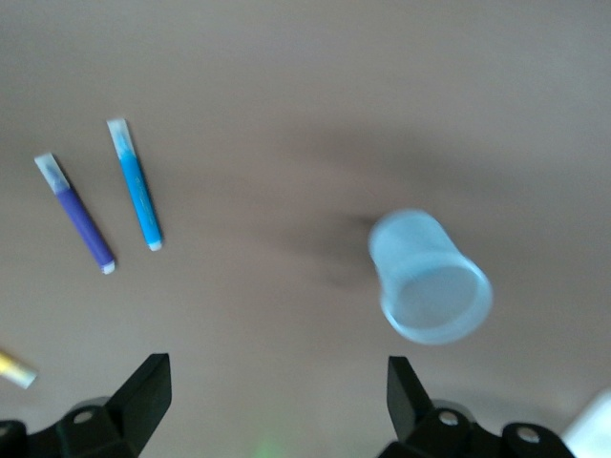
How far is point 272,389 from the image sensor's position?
49.1 centimetres

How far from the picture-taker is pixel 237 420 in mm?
517

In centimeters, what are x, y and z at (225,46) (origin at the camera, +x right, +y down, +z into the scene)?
(-6.9, -15.5, 30.9)

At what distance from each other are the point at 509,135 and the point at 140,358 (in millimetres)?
488

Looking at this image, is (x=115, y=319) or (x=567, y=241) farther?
(x=115, y=319)

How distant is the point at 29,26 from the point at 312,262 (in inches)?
12.86

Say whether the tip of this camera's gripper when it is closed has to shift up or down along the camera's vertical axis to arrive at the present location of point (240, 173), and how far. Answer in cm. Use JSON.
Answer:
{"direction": "up", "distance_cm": 11.5}

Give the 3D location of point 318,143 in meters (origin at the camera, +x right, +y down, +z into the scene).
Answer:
(0.010, -0.081, 0.346)

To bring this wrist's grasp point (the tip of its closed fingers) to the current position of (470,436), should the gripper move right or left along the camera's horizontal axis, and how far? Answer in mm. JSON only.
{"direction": "right", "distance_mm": 55}

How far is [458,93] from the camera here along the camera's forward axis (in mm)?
327

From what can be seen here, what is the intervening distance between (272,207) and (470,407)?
0.402 meters

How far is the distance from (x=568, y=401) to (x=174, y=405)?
54.5 cm

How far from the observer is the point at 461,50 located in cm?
31.1

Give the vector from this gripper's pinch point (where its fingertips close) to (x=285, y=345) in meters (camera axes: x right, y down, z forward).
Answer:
(-0.016, 0.083, 0.293)

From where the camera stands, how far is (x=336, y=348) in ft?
1.506

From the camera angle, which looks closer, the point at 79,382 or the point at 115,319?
the point at 115,319

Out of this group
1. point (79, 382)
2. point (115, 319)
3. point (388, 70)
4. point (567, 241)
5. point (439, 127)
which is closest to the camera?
point (388, 70)

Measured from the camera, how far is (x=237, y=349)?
45.8 centimetres

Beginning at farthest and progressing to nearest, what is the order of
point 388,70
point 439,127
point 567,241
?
point 567,241, point 439,127, point 388,70

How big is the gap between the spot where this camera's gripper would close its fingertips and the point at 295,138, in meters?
0.232

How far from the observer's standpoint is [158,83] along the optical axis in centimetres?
32.2

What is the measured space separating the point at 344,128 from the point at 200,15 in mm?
151

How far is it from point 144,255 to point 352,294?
234mm

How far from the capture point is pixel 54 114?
1.090ft

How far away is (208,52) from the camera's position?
31.1cm

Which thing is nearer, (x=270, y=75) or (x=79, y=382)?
(x=270, y=75)

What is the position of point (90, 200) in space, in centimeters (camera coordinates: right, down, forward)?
(-22.0, -3.0, 37.0)
